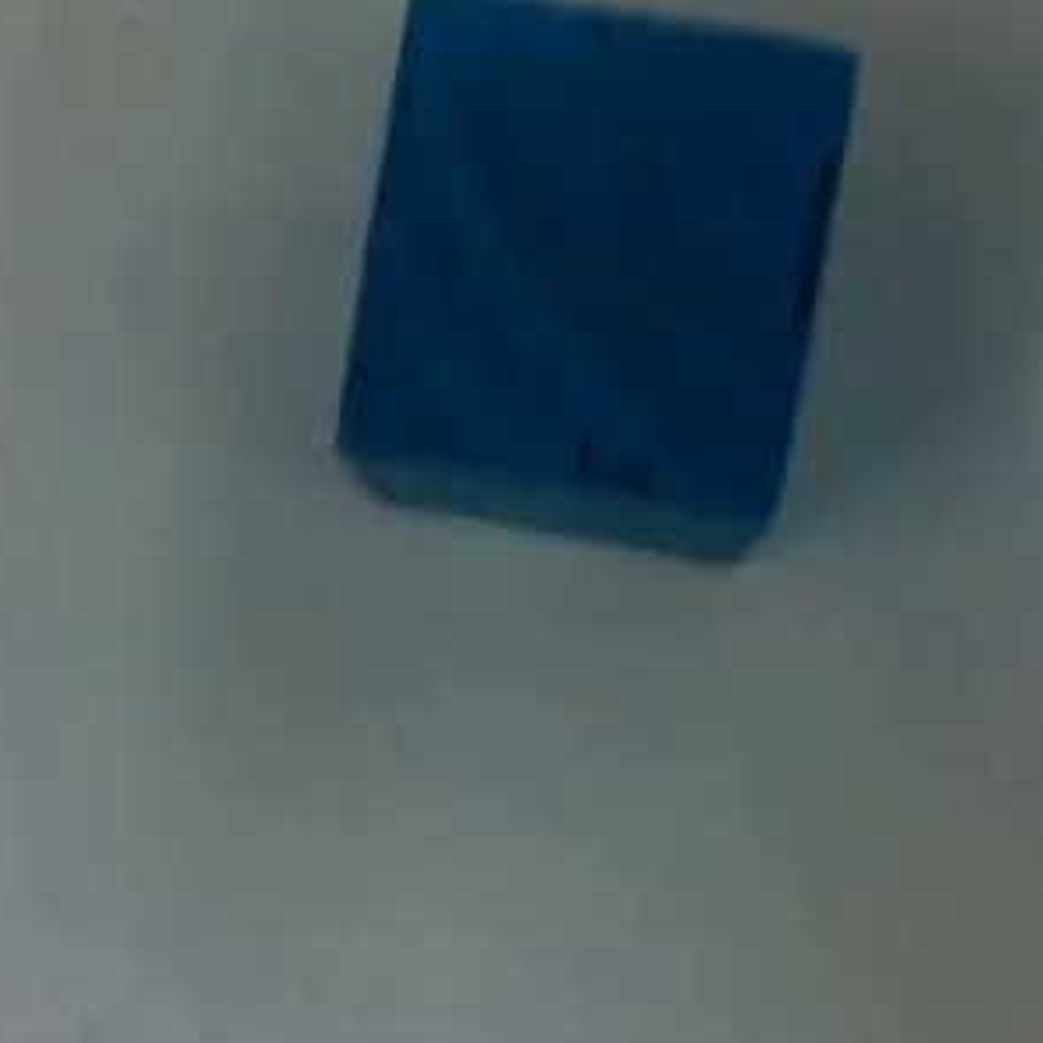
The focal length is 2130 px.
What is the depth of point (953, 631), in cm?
27.8
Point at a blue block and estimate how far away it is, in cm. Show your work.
Position in the image: (593, 264)
Edge pixels: (365, 229), (813, 310)
Span in the image = sqrt((813 - 365)^2 + (310 - 229)^2) = 455 px
True span ≈ 4.8 cm
Depth = focal length * true span / span in the image = 2130 * 4.8 / 455 = 22.5 cm
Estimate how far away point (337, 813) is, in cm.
27.9
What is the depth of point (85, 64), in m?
0.28
